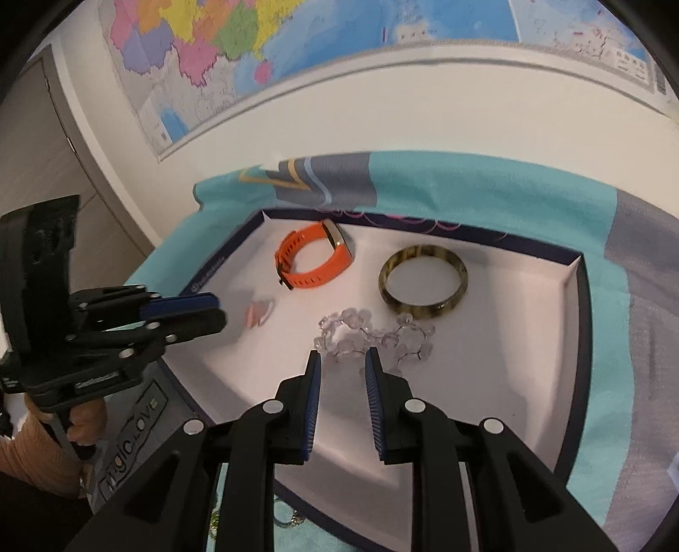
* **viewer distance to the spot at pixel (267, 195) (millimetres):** 377
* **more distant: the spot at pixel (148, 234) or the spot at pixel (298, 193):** spot at pixel (148, 234)
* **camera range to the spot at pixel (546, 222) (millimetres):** 175
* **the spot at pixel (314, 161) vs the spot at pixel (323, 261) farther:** spot at pixel (314, 161)
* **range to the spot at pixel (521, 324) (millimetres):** 131
